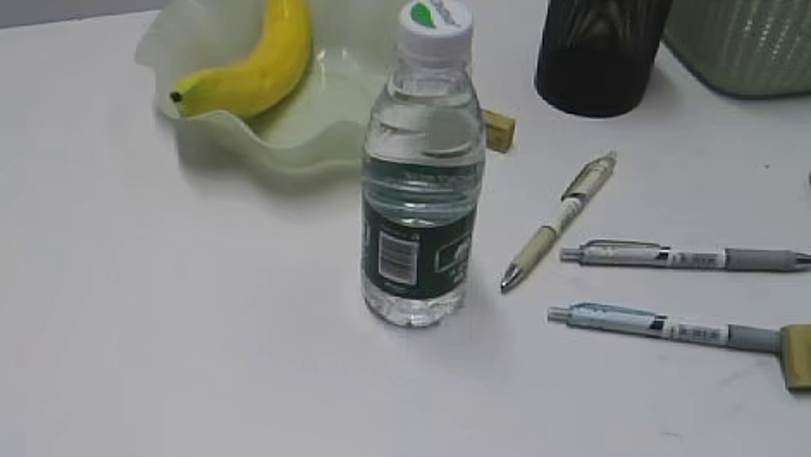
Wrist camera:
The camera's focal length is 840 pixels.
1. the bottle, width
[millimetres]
57 mm
